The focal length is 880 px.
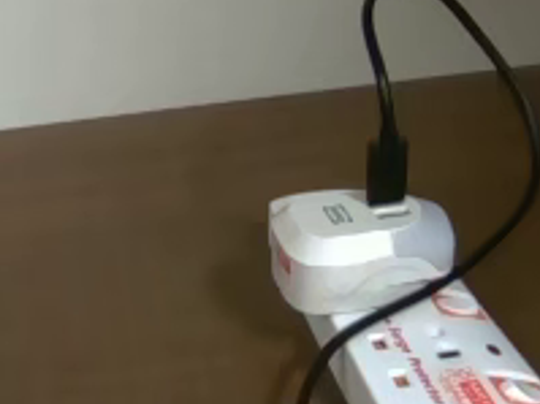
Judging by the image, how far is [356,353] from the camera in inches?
13.99

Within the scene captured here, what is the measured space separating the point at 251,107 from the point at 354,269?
290 mm

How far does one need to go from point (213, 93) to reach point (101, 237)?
18.9 centimetres

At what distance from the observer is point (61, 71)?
0.594 metres

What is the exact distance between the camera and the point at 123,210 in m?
0.508

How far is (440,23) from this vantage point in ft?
2.166

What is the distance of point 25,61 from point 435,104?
27.9cm

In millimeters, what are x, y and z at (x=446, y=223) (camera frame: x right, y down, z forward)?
(70, 10, 397)

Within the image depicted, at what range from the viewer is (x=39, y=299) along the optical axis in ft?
1.397

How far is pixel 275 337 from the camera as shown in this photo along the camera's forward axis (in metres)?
0.408

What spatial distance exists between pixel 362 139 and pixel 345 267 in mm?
233

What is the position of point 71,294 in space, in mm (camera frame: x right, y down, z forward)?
(-99, 46, 432)

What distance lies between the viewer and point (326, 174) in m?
0.549

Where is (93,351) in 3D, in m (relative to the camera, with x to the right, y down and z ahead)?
(-0.080, 0.068, 0.393)

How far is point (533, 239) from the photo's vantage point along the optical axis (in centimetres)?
48.4

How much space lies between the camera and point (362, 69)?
0.660 metres
